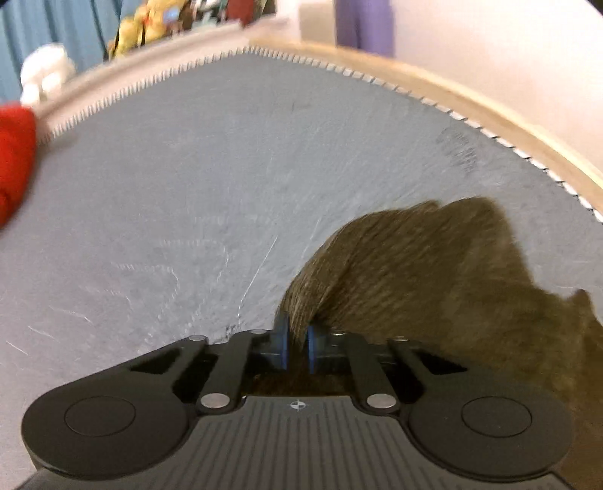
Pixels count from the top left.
The spot at pixel column 278, row 170 sits 12.5 in from the camera.
In camera coordinates, the spot at pixel column 228, row 117 has a depth of 17.3 in.
As the crow flies, the pants at column 433, row 279 to the spot at pixel column 391, row 271 is 1.2 in.
Out of the pants at column 433, row 279 and the spot at pixel column 98, row 353, the one further from the camera is the spot at pixel column 98, row 353.
Weighing the spot at pixel column 262, row 113 against the spot at pixel column 138, row 233 for camera distance, the nearer is the spot at pixel column 138, row 233.
The distance from the camera to the spot at pixel column 106, row 220 is 11.7 in.
